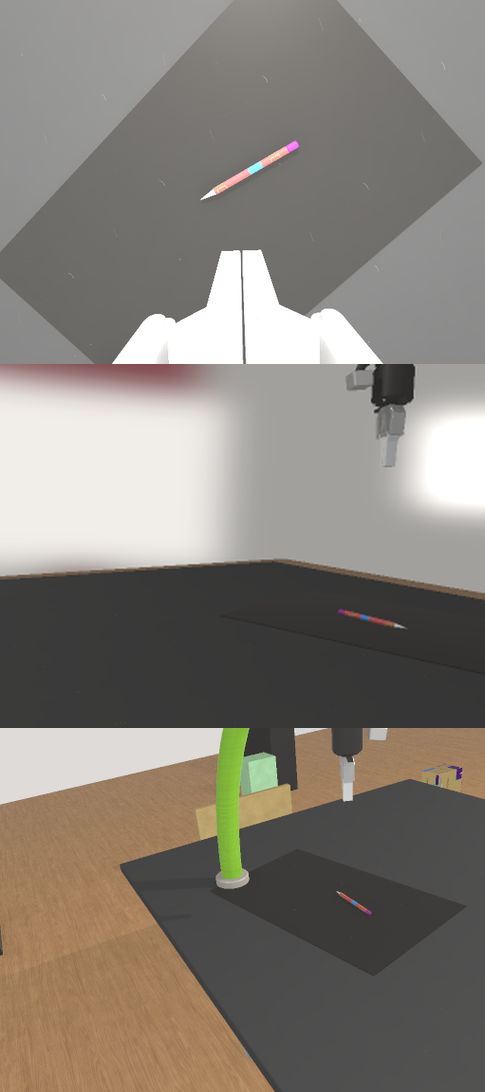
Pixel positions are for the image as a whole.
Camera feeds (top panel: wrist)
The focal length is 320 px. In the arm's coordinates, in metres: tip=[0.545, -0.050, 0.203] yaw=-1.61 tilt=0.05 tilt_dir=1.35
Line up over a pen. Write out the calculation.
Pen: pixel (252, 169)
Spot straight below the gripper: (250, 179)
Offset right in the image ≈ 0.002 m
Offset up in the image ≈ 0.014 m
Image right, in the arm's axes = (cos(yaw), sin(yaw)) = (cos(-1.61), sin(-1.61)) = (-0.039, -0.999)
Image up, in the arm's axes = (-sin(yaw), cos(yaw)) = (0.999, -0.039)
Move = offset right × image right + offset up × image up = 0.002 × (-0.039, -0.999) + 0.014 × (0.999, -0.039) = (0.014, -0.003) m
Target = tip + move = (0.545, -0.050) + (0.014, -0.003) = (0.559, -0.053) m
Distance to move = √(0.014² + (-0.003)²) = 0.014 m
Lined up before moving (within 0.02 m)? 0.014 < 0.02, so yes
